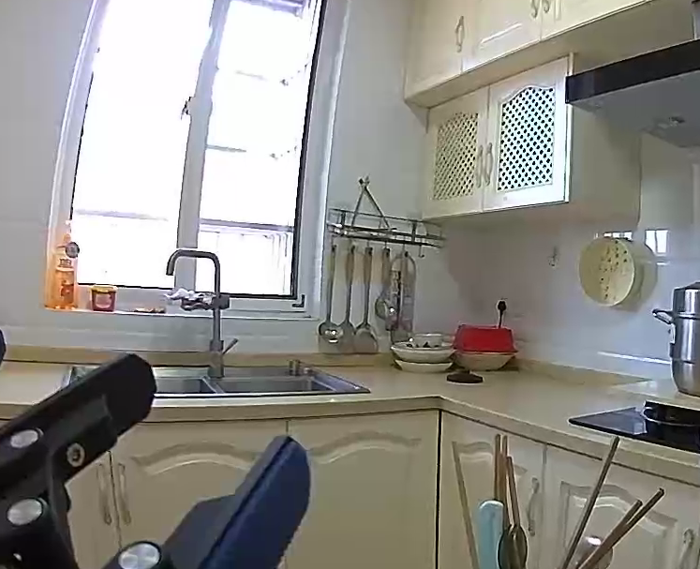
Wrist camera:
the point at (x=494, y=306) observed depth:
2.18 m
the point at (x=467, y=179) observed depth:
1.89 m
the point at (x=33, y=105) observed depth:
1.54 m
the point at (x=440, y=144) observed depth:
2.05 m
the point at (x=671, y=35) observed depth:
1.19 m
